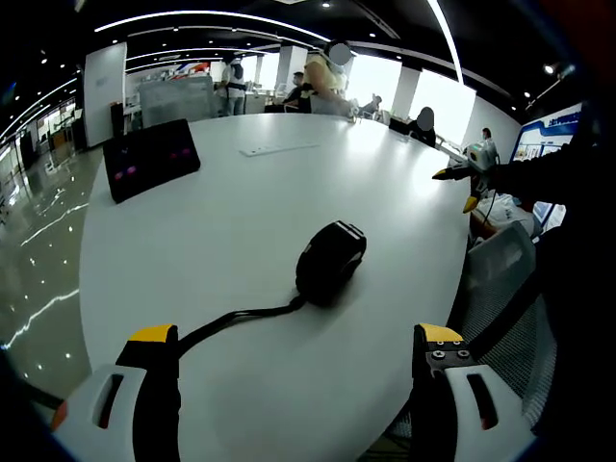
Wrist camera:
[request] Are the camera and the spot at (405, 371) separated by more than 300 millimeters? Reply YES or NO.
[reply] NO.
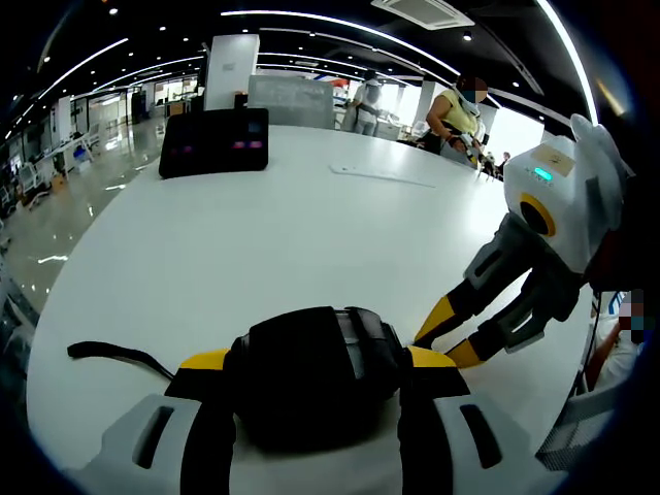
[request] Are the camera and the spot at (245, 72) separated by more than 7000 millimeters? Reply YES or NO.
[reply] NO.
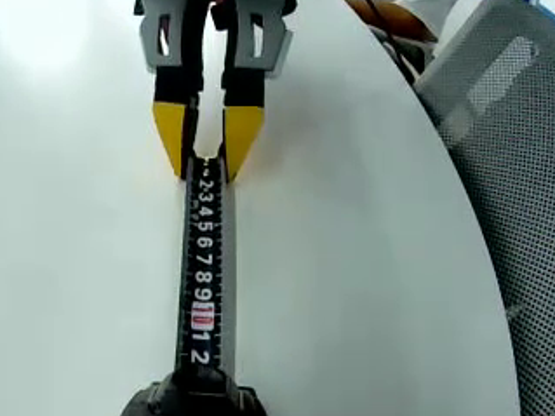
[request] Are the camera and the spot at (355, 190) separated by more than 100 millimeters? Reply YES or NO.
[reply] YES.
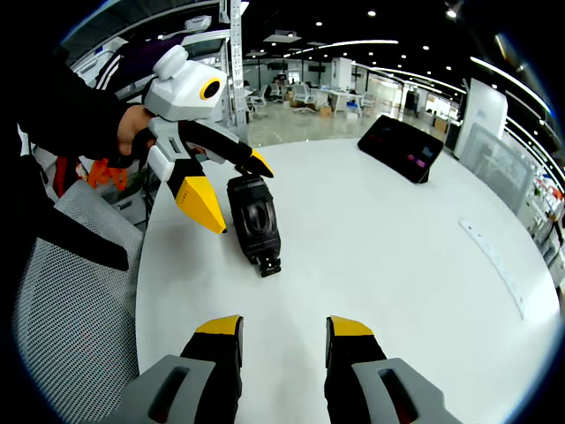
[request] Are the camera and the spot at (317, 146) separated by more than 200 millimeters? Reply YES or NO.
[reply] YES.
